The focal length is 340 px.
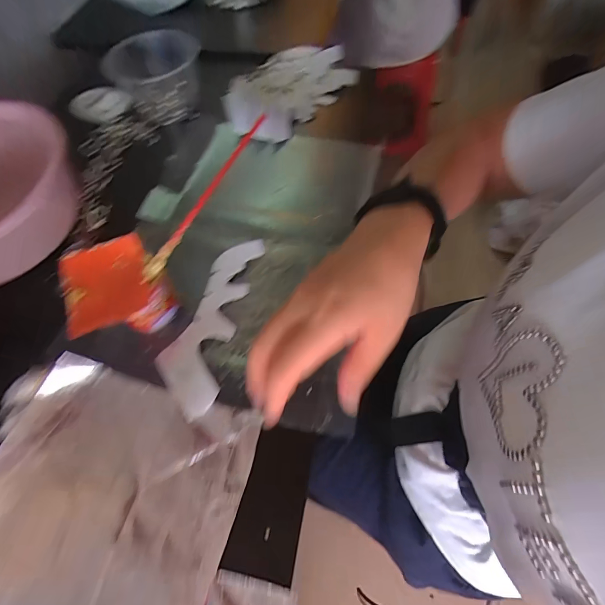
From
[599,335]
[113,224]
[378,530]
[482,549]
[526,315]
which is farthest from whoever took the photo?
[113,224]

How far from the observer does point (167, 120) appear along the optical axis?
580 millimetres

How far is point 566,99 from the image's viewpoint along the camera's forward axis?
0.843 ft

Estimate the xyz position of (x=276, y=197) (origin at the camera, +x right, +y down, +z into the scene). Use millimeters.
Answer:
(-39, -161, 520)

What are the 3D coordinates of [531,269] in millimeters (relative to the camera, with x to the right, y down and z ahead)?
(154, -23, 229)

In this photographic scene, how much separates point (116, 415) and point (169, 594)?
172 mm

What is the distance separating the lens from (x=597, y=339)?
0.178 m

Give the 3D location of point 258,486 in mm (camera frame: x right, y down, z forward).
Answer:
(-47, 197, 365)

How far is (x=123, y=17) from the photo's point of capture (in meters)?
0.699

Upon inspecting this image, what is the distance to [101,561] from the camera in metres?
0.311

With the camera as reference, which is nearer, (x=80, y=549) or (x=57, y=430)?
(x=80, y=549)

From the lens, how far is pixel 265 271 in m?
0.439

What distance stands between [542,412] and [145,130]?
656 mm

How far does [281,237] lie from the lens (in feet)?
1.552

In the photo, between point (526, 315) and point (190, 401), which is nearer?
point (526, 315)

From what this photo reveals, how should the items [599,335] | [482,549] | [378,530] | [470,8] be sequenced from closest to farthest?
[599,335], [482,549], [378,530], [470,8]

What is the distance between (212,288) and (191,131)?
0.335m

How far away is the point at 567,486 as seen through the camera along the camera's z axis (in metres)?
0.167

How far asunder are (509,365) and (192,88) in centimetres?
63.8

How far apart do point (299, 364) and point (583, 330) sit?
0.514 feet

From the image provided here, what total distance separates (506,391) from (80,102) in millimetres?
702

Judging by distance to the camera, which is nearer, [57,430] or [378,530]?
[57,430]

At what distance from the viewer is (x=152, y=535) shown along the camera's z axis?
31.2 cm
